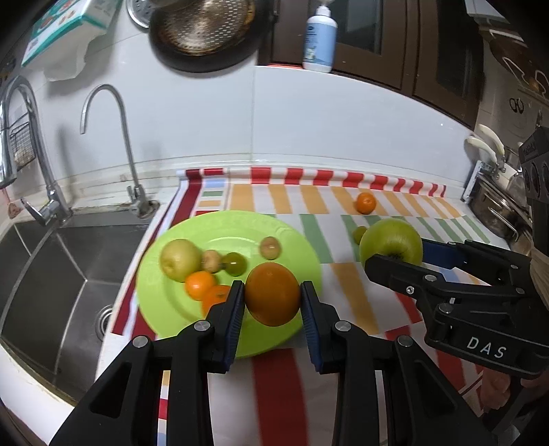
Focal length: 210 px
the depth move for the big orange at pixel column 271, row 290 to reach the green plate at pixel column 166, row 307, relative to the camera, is farther
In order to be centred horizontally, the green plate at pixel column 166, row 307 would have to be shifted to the right.
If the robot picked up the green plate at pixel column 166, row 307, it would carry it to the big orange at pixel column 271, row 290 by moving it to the right in the frame.
